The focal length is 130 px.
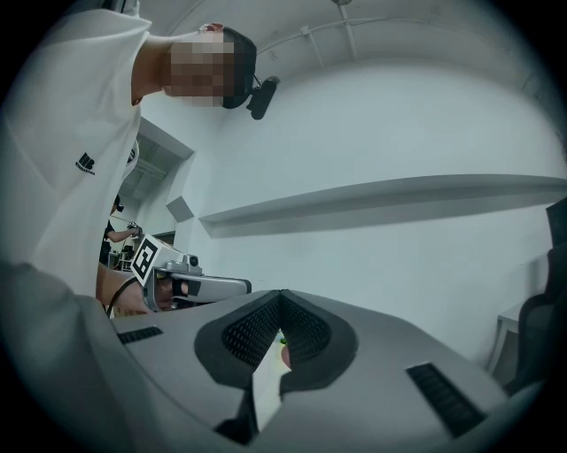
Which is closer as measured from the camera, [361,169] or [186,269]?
[186,269]

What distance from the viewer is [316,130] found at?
2.350 ft

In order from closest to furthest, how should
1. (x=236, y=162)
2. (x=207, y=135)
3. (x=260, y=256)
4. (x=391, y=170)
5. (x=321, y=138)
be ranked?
(x=391, y=170) → (x=321, y=138) → (x=260, y=256) → (x=236, y=162) → (x=207, y=135)

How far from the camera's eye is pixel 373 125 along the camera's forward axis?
0.549 metres

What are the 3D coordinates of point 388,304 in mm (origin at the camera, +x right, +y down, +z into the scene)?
(489, 376, 444)

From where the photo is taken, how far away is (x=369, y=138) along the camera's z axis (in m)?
0.542

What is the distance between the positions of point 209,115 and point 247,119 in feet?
1.992

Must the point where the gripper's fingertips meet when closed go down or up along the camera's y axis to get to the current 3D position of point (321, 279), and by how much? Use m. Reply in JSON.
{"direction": "down", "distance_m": 0.240}

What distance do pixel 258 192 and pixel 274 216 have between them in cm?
19.0

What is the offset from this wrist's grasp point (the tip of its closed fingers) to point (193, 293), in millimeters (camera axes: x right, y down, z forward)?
(-94, 29, 19)

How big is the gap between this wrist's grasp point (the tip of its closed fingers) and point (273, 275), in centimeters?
71.7

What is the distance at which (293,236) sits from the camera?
766 mm

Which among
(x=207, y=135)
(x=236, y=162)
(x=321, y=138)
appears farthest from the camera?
(x=207, y=135)

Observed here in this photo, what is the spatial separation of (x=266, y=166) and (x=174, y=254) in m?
0.767

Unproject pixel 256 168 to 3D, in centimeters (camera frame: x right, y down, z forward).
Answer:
(-16.5, -36.6, 85.5)

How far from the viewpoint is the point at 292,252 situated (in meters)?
0.746

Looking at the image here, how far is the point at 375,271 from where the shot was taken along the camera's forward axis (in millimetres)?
521

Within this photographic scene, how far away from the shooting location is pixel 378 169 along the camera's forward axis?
19.14 inches

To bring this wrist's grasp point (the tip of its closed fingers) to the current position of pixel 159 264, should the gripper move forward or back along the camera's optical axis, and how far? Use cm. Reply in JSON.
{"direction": "forward", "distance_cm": 3.3}

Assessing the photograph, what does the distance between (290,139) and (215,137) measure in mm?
1177

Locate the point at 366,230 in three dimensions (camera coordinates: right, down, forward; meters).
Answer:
(0.423, 0.041, 0.588)

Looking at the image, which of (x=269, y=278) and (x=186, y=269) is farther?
(x=269, y=278)

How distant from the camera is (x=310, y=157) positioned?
0.675 metres

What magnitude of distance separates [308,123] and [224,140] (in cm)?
98.8

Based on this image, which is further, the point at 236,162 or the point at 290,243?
the point at 236,162

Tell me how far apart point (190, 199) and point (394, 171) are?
1400mm

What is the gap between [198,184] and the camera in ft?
3.556
